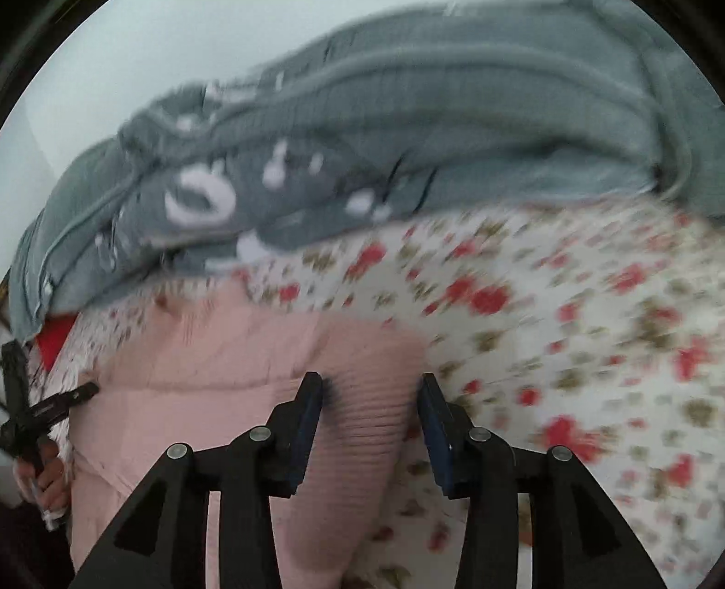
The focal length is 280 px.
Please tell me the depth of point 309,407 as seen from the camera.
Options: 3.7 inches | 6.2 inches | 10.3 inches
Answer: 3.7 inches
dist point 240,190 to point 309,407?
Options: 17.6 inches | 8.5 inches | 36.2 inches
Answer: 8.5 inches
What's the camera depth reading for point 331,425?
Options: 27.5 inches | 8.4 inches | 4.6 inches | 15.2 inches
Answer: 4.6 inches
If I drew a straight line from point 331,425 to point 412,274, how long would it be?
Options: 2.2 inches | 4.5 inches
Answer: 4.5 inches
Need the closer of point 240,190 and point 206,424 to the camera.
Options: point 206,424 | point 240,190
Answer: point 206,424
